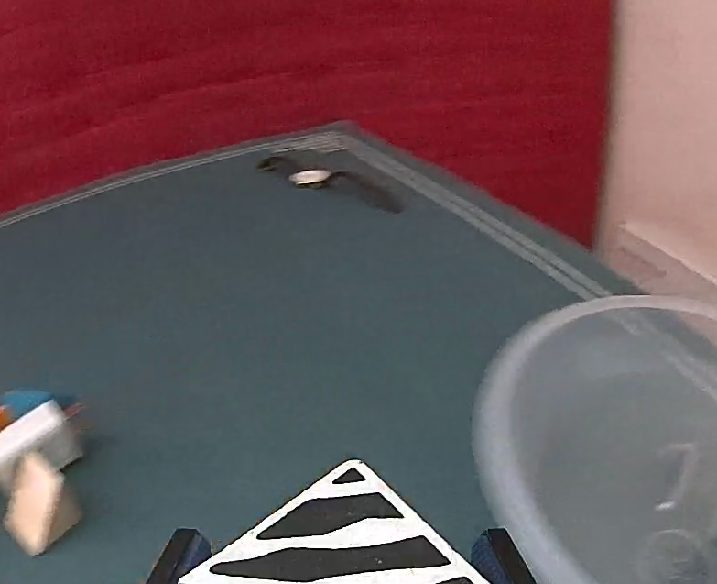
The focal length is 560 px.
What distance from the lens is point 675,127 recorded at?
810 mm

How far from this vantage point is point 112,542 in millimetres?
210

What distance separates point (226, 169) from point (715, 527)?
1.765ft

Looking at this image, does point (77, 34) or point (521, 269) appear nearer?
point (521, 269)

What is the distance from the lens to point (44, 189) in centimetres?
58.2

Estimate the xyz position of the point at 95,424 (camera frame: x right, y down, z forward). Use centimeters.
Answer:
(-14.0, 6.6, 27.2)

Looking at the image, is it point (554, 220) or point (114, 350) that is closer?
point (114, 350)

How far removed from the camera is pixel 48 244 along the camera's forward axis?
0.468 m

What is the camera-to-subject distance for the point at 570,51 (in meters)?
0.816

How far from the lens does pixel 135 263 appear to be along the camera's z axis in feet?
1.379

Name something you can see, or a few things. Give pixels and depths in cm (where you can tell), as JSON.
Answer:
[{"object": "clear plastic bowl", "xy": [536, 473]}, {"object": "dark wristwatch", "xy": [325, 180], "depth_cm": 52.3}]

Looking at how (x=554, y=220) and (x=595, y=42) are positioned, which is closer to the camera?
(x=595, y=42)

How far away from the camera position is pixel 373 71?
27.62 inches

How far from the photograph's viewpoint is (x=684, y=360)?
0.964 feet

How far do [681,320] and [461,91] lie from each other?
0.562m

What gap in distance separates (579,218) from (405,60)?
1.533 ft

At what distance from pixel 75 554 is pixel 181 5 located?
57.8cm

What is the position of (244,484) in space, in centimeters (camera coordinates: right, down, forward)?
(-5.1, 8.4, 23.7)
